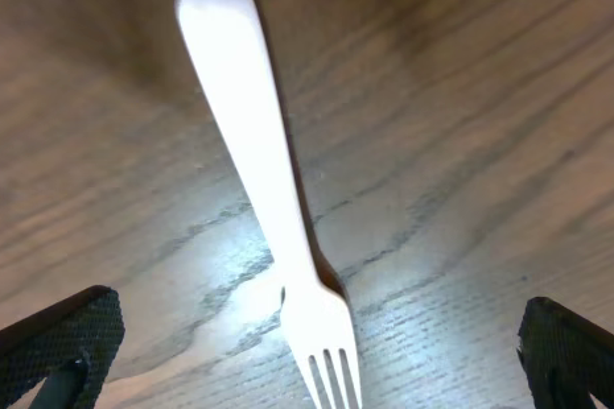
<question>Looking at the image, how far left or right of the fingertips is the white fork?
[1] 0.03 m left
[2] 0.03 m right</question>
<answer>1</answer>
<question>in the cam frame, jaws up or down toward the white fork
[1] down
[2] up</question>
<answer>2</answer>
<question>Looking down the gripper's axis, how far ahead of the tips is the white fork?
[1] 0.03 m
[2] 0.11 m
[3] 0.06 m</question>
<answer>3</answer>
